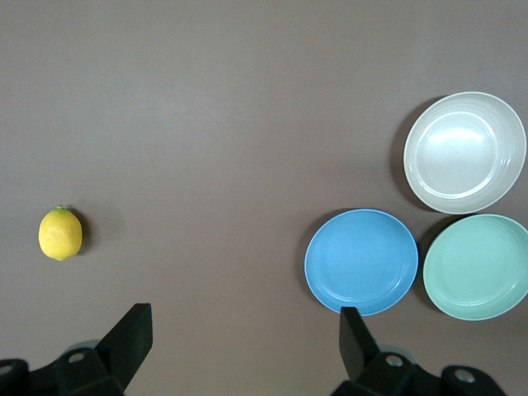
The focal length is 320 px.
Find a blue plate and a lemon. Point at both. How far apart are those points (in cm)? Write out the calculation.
Blue plate: pixel (361, 255), depth ≈ 56.8 cm
Lemon: pixel (59, 231), depth ≈ 52.2 cm
Difference in the image plane ≈ 51.2 cm
Depth difference = 56.8 - 52.2 = 4.6 cm
Straight-line distance = sqrt(difference in the image plane^2 + depth difference^2) = sqrt(51.2^2 + 4.6^2) = 51.4 cm
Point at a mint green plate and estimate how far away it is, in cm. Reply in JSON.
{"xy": [475, 267], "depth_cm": 56.5}
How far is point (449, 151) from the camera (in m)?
0.528
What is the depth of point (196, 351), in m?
0.620
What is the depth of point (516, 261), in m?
0.557
